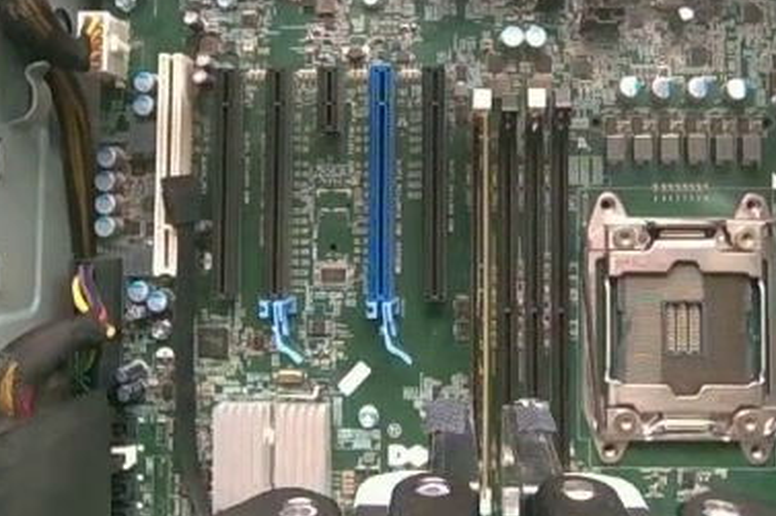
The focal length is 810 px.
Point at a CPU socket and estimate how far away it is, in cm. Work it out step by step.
Location: (680, 292)
Endpoints: (685, 218), (685, 440)
Size in the image = 440 - 218 = 222 px
Actual size ≈ 8.4 cm
Distance = focal length × actual size / size in the image = 810 × 8.4 / 222 = 30.6 cm
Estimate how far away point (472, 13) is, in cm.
32.3
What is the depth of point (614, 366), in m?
0.309
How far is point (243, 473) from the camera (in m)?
0.305
